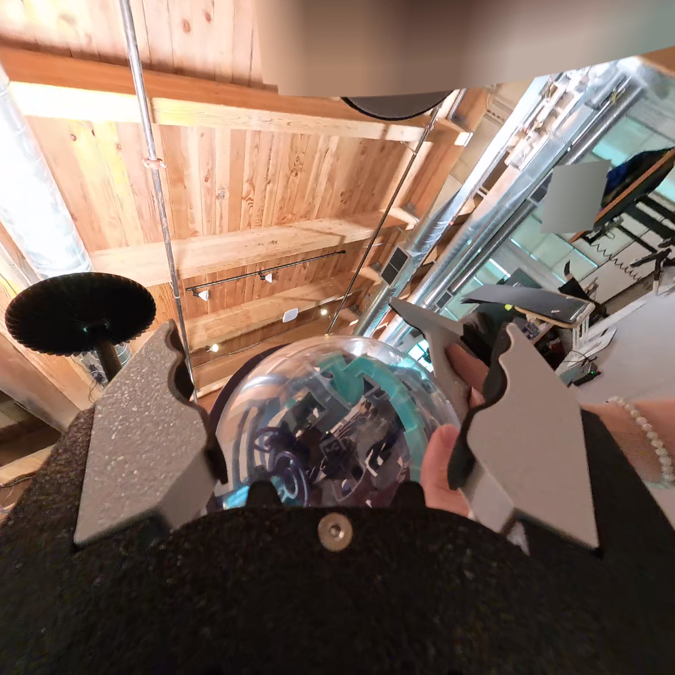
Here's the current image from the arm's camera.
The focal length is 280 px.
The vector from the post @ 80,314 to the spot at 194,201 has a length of 198 cm.
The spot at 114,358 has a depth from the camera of 95 cm.
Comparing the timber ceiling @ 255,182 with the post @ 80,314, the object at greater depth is the timber ceiling.
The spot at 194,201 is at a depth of 253 cm.
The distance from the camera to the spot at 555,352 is 369 cm.
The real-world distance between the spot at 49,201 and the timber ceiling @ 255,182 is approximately 176 cm.
